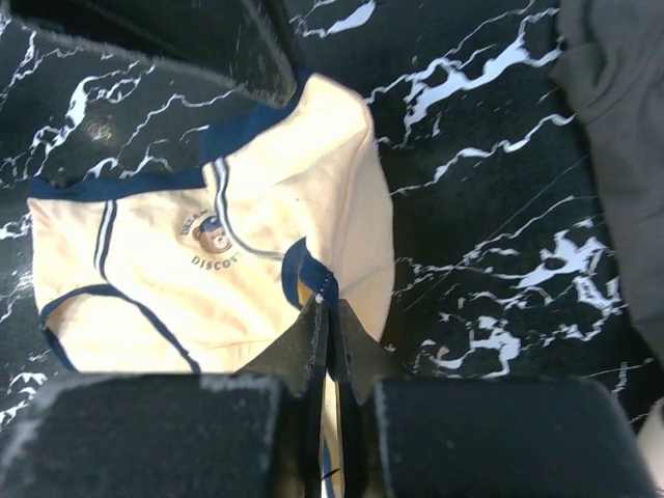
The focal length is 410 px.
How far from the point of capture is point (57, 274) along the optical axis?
266 millimetres

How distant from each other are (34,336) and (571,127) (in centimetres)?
35.8

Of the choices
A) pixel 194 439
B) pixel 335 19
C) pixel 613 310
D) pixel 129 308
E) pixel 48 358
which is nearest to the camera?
pixel 194 439

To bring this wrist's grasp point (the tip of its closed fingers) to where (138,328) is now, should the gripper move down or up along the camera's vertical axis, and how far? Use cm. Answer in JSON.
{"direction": "down", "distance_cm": 2.8}

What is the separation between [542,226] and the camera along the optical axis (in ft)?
0.623

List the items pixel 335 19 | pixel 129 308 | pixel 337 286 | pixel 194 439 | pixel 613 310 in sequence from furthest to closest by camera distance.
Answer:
pixel 129 308
pixel 335 19
pixel 613 310
pixel 337 286
pixel 194 439

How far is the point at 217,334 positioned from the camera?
232 millimetres

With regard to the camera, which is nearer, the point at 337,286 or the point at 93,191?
the point at 337,286

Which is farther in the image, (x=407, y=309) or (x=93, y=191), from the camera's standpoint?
(x=93, y=191)

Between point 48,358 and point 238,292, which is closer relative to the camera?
point 238,292

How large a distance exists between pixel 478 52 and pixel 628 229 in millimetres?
106

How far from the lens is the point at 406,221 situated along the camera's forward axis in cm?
20.8

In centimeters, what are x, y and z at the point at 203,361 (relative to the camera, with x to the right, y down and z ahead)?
(-7.8, 6.4, 24.0)

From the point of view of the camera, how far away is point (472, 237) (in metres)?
0.199

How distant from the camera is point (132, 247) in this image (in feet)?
0.796

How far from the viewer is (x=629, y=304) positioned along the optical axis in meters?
0.177

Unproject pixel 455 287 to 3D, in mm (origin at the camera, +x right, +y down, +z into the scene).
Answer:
(60, 17, 203)

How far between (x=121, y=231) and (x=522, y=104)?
0.232 m

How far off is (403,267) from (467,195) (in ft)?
0.156

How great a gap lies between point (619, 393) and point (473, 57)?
0.171 m

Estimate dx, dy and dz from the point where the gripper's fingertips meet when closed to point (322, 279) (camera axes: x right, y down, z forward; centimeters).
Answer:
(-0.3, -1.1, -2.4)

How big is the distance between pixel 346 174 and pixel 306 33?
12.4cm

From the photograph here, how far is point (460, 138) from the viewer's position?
198 mm

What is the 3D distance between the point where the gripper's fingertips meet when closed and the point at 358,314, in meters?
0.018

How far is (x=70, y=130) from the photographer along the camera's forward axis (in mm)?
268

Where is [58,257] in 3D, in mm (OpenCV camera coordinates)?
(-183, 3, 266)

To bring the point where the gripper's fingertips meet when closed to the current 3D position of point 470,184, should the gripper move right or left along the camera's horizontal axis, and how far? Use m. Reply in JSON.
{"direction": "right", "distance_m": 0.067}
